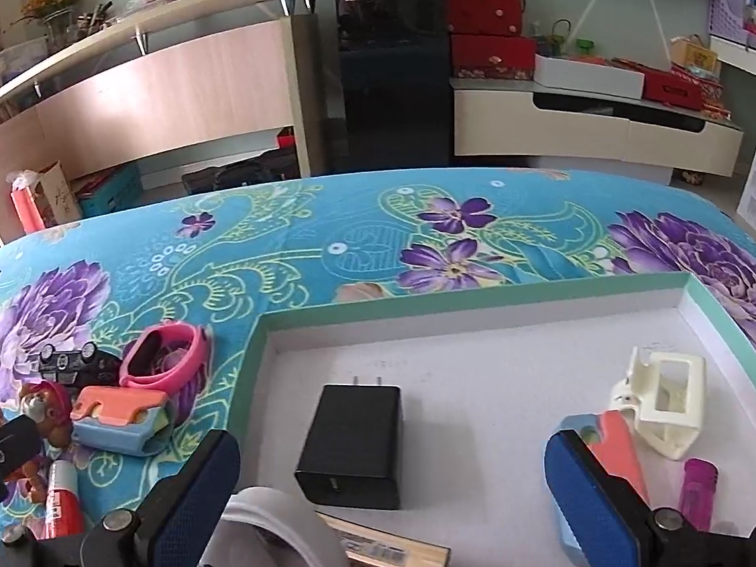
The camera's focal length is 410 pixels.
Let's figure out how wide the black adapter is. No need to be exact.

~4cm

Which has more distance from the camera: the tray or the purple lighter?

The tray

In this picture, how far from the camera is the black adapter? No need to be exact.

~16cm

